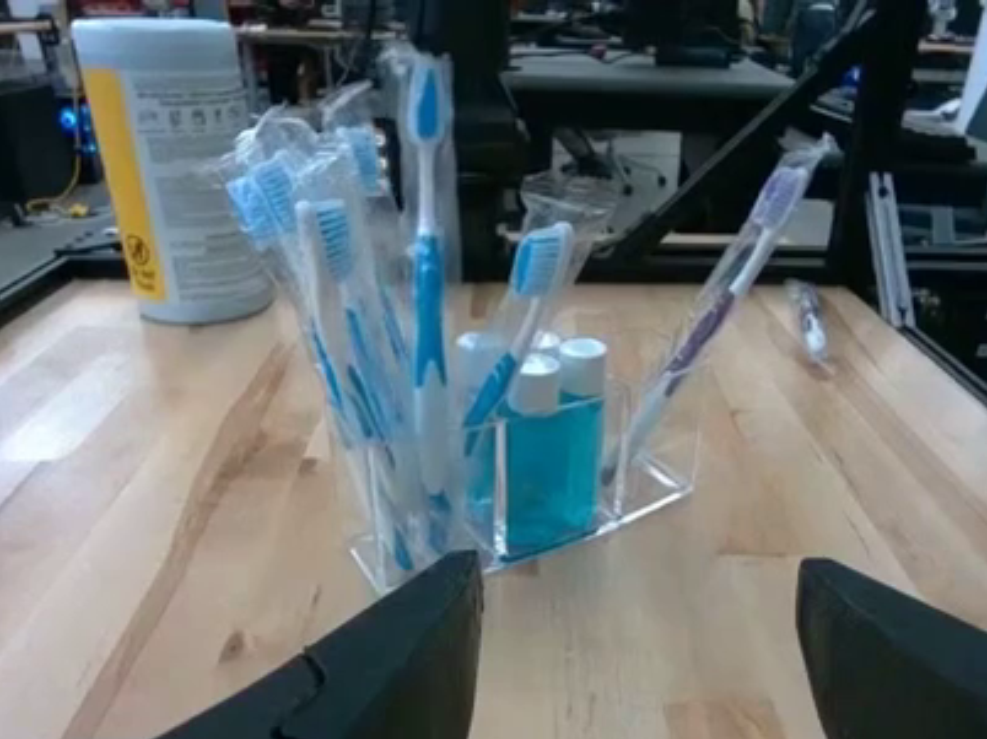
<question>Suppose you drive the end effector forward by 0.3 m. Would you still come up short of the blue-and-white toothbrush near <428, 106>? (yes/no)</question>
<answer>No</answer>
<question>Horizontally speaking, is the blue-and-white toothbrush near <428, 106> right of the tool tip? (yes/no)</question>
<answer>No</answer>
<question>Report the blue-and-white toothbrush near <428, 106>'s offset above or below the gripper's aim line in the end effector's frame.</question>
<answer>Up 0.073 m</answer>
